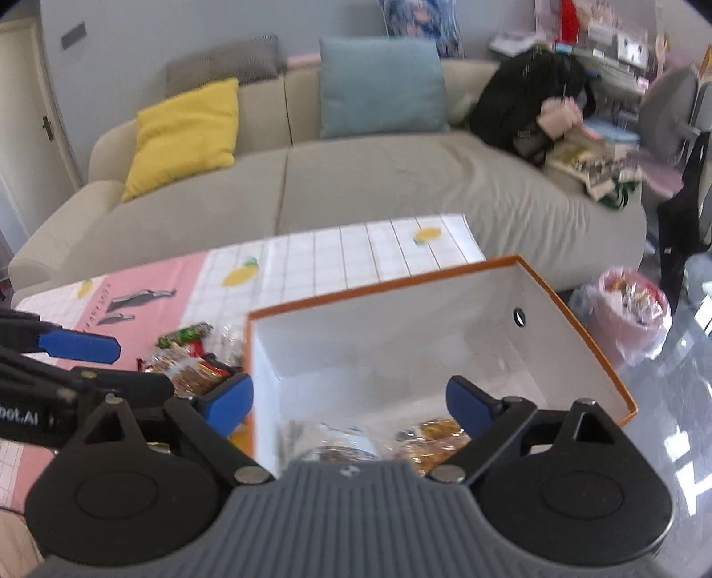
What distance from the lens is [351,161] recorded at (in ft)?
2.835

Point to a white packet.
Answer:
(338, 440)

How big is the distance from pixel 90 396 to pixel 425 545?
0.133 meters

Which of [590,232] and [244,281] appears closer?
[244,281]

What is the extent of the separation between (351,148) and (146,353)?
31.90 inches

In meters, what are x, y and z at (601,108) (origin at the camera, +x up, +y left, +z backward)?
(0.646, -0.845, -0.745)

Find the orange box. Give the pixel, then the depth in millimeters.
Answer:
(574,329), 262 millimeters

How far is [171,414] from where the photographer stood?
3.03 inches

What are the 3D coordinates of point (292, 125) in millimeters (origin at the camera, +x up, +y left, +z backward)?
(662, 227, -1132)

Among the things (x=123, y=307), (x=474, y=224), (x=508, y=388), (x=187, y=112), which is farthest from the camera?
(x=187, y=112)

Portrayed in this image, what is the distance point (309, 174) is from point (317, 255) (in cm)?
37.7

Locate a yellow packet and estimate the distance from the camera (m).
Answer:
(434, 434), 0.289 m

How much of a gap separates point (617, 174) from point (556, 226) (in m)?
0.288

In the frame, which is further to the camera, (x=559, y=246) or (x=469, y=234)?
(x=559, y=246)

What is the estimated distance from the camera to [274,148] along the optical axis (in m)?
1.160

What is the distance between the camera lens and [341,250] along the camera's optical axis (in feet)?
1.911

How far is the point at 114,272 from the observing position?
656 millimetres

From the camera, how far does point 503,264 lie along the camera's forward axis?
0.339 meters

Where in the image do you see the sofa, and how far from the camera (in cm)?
(356,187), 74.8 cm

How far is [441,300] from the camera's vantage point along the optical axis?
357 mm

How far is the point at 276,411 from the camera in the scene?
0.334 m
